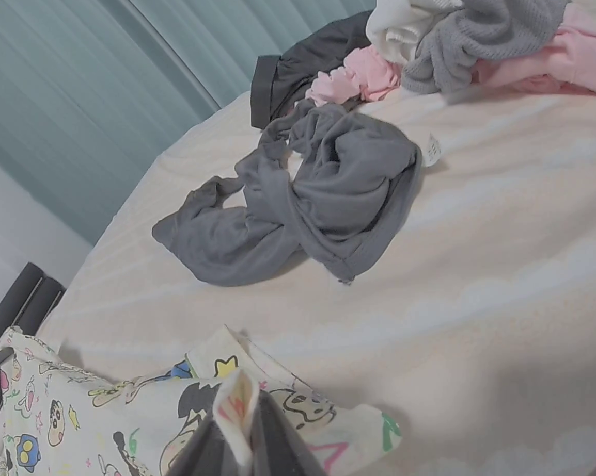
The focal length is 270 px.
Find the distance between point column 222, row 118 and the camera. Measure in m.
~0.836 metres

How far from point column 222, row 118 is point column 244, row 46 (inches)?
~21.5 inches

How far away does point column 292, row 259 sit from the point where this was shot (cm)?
~21.4 centimetres

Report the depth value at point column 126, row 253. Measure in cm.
~45.4 centimetres

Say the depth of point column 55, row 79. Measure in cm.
~99.3 centimetres

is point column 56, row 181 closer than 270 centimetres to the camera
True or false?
True

